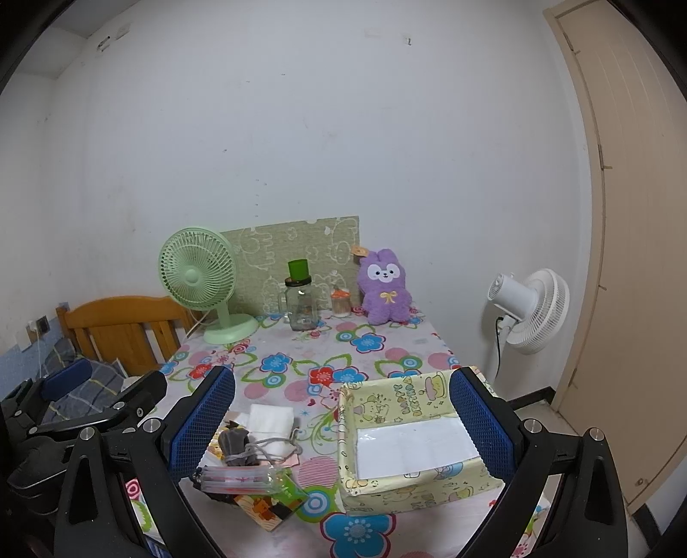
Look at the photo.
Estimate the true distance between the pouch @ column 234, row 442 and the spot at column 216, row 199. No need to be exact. roughly 70 centimetres
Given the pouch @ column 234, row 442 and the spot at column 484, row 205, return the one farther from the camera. the spot at column 484, row 205
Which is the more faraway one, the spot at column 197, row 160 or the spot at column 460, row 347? the spot at column 460, row 347
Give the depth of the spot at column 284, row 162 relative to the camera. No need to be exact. roughly 70 centimetres
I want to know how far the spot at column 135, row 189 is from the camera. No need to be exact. roughly 67 centimetres
